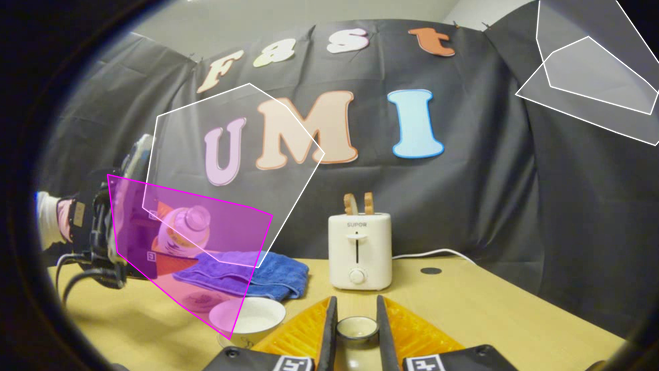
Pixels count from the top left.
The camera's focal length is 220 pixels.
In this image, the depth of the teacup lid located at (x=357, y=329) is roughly 108 millimetres.
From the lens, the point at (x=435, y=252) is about 657 millimetres away.
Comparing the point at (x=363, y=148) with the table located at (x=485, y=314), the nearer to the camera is the table located at (x=485, y=314).
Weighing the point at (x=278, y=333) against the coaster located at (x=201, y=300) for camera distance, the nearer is the point at (x=278, y=333).
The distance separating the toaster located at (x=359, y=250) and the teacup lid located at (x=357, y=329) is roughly 318 millimetres.
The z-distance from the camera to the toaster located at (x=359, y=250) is 420 millimetres.
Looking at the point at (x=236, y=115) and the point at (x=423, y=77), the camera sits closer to the point at (x=423, y=77).
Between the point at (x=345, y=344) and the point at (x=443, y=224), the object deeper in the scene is the point at (x=443, y=224).
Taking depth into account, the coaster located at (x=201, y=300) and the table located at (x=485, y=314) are 513 millimetres apart.
